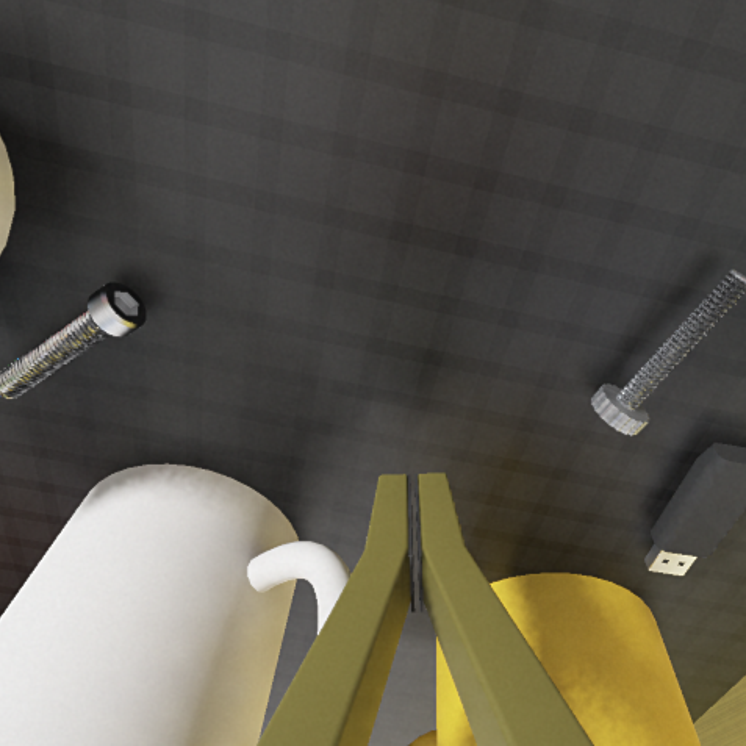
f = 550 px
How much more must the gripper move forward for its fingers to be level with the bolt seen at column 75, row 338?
1.1 cm
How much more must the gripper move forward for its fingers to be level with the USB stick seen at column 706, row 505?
1.3 cm
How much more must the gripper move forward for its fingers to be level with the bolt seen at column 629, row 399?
0.7 cm
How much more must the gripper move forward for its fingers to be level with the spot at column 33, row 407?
2.7 cm
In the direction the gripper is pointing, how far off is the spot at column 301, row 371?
2.0 cm
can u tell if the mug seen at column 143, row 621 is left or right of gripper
left
